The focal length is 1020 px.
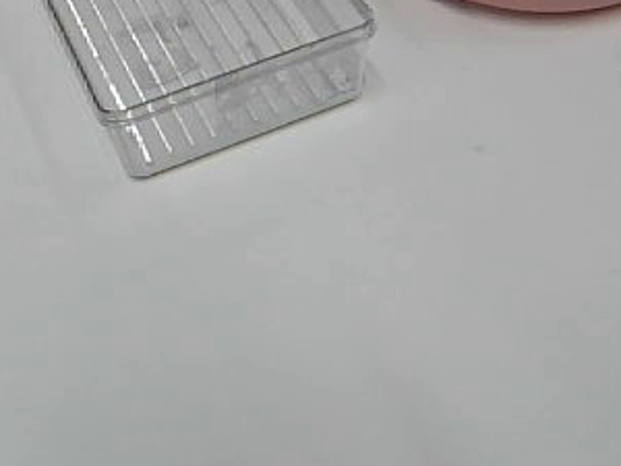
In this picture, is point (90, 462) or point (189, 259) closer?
point (90, 462)

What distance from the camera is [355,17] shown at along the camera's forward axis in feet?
1.573

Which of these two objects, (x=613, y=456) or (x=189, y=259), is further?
(x=189, y=259)

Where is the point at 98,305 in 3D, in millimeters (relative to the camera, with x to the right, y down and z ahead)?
(-89, 30, 431)

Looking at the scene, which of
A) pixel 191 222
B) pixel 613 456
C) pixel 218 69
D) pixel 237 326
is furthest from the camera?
pixel 218 69

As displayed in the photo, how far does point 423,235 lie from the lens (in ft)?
1.466

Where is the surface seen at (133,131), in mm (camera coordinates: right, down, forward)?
(-79, -45, 453)

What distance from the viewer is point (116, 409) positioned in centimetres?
40.1

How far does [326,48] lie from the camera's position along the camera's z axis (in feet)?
1.512

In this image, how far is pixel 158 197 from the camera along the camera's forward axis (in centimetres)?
46.5

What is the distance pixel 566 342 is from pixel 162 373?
0.161m

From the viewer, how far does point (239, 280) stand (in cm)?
43.5

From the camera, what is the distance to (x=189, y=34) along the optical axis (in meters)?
0.532

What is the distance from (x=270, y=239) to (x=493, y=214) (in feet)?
0.326

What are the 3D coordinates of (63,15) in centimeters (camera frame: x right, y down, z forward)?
(-13.3, -11.7, 54.6)

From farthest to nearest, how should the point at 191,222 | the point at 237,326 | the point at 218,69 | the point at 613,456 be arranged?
the point at 218,69 > the point at 191,222 > the point at 237,326 > the point at 613,456

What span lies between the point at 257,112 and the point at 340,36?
53mm

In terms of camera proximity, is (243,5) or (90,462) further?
(243,5)

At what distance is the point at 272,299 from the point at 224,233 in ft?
0.137

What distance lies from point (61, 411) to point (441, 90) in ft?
0.770

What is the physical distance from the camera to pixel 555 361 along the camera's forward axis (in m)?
0.406

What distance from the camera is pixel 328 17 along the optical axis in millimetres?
506

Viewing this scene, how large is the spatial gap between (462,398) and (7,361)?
182 millimetres
